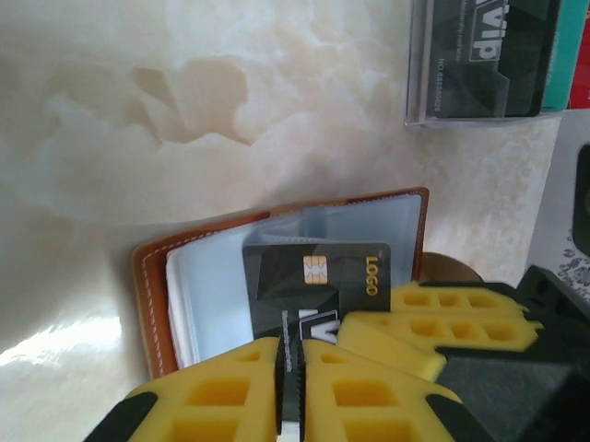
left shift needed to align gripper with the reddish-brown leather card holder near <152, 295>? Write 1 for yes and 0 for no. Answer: 1
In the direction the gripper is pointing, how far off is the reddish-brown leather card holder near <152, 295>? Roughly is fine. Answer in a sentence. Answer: The axial distance from the jaws to the reddish-brown leather card holder near <152, 295> is 2 centimetres.
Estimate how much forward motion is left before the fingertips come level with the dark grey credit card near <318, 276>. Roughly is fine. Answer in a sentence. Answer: Along the gripper's pointing direction, the dark grey credit card near <318, 276> lies ahead of the fingertips by 4 centimetres.
